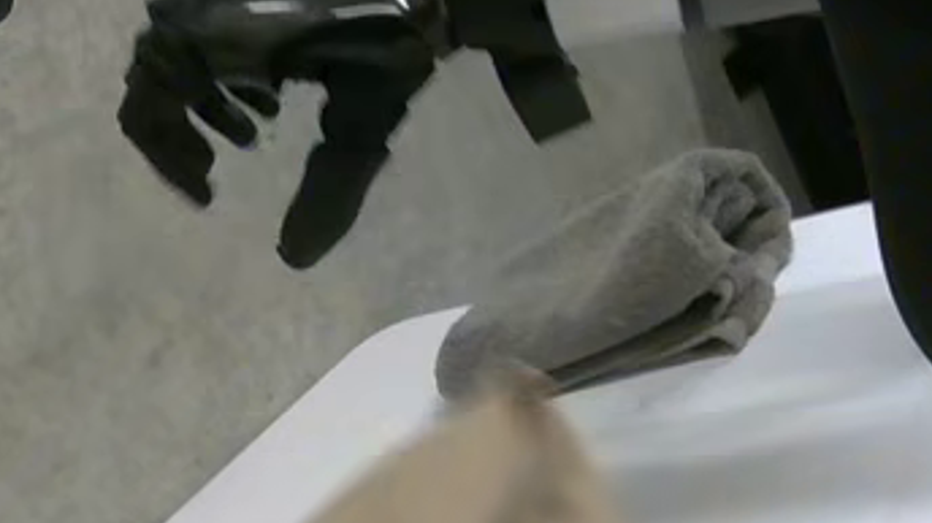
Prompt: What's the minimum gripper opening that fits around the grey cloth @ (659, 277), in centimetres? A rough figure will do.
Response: 10

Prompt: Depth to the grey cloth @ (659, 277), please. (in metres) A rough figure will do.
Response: 0.59

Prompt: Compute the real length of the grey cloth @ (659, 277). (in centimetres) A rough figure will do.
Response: 24

